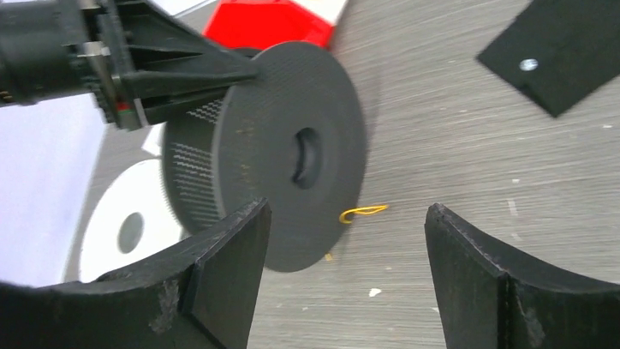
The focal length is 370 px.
**distance from fingertips to the black cloth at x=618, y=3? Give it in centimeters.**
35.7 cm

